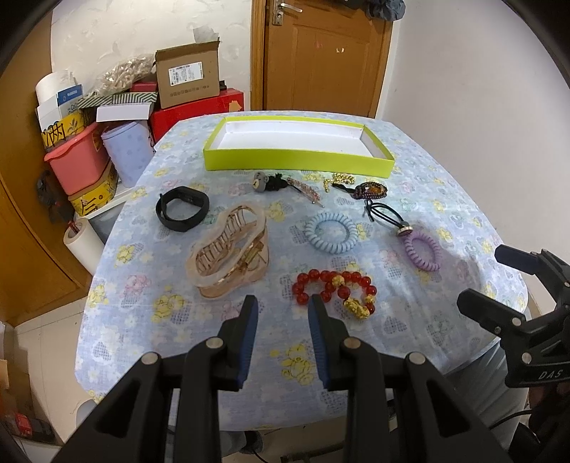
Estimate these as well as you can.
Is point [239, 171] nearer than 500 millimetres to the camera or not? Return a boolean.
true

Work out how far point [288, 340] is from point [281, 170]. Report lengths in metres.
0.23 metres

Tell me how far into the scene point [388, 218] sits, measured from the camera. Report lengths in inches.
9 inches

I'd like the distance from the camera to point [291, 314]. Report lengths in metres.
0.16 metres

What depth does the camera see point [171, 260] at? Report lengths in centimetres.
19 centimetres

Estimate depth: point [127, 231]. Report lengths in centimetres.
21 centimetres

